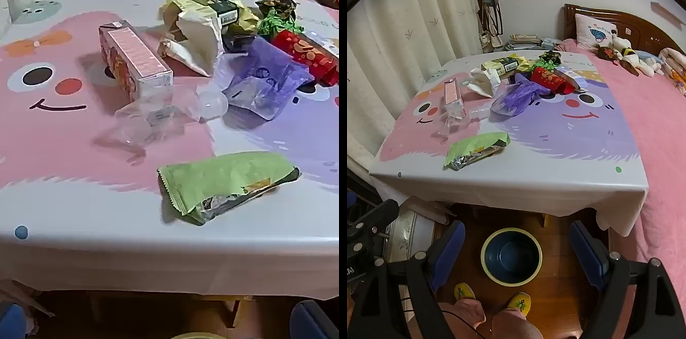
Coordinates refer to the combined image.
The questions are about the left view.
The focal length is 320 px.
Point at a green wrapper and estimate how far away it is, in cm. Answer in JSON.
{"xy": [225, 179], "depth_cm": 25.5}
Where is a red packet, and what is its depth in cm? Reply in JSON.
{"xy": [306, 55], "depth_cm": 35.8}
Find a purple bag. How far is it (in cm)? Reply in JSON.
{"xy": [264, 76], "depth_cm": 32.9}
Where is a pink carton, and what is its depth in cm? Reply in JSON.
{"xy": [135, 58], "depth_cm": 30.7}
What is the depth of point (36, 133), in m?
0.320
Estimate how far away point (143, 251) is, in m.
0.266
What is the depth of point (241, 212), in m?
0.273
